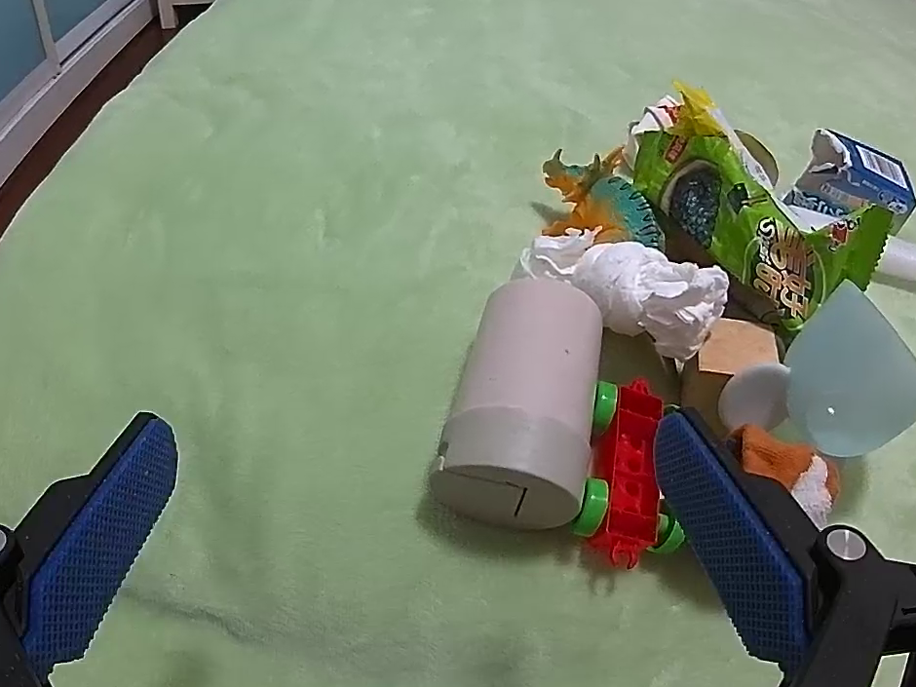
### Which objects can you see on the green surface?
I can see a pale cylinder, a red toy base with green wheels, crumpled white tissue, an orange and teal toy dinosaur, a green snack wrapper, a blue and white box, a pale blue rounded object and an orange and white fabric item.

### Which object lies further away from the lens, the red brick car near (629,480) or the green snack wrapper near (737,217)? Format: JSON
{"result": "green snack wrapper"}

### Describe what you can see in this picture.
Between your two blue-padded gripper fingers is a soft green cover, with a pile of mixed toys, packaging and other small items on its right side.

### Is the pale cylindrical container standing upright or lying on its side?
It is lying on its side.

